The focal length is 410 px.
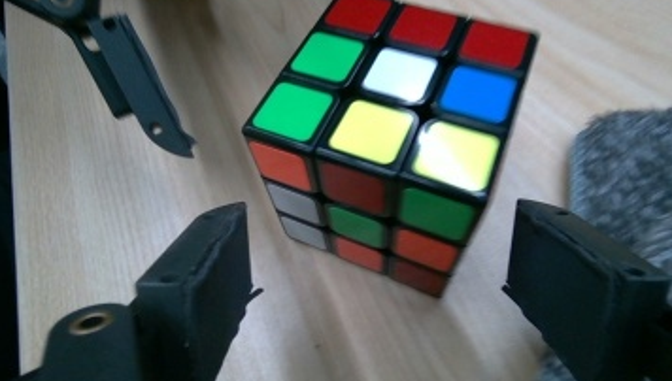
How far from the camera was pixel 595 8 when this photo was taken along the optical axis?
19.1 cm

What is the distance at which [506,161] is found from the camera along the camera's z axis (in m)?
0.150

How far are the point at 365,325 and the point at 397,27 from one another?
8.4cm

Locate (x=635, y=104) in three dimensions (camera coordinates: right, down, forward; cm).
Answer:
(11.9, -3.4, 16.0)

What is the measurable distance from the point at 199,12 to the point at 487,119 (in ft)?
0.589

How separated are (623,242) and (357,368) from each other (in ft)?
0.283

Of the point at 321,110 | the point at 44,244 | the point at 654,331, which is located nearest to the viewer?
the point at 654,331

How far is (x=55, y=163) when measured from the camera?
6.51 inches

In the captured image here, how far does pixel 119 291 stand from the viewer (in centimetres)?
13.5

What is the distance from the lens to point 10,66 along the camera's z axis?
19.8 centimetres

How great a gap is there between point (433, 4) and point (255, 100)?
0.101m

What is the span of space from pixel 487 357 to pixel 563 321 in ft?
0.162

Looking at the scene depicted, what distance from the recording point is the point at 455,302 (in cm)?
12.5

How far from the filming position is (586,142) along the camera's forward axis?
5.51 inches

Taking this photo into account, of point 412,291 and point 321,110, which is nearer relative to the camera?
point 321,110

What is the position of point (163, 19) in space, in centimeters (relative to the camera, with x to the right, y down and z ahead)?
(-8.7, -8.6, 20.9)

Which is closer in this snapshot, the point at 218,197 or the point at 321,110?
the point at 321,110

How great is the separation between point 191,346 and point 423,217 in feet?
0.151

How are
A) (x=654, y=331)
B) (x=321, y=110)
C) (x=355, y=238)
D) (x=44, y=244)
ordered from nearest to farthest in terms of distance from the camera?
(x=654, y=331), (x=321, y=110), (x=355, y=238), (x=44, y=244)

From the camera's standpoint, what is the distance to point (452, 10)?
0.198 meters

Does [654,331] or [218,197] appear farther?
[218,197]

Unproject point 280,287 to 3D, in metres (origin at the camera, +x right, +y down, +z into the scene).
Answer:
(-0.018, 0.031, 0.131)

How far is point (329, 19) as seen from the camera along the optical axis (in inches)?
4.25
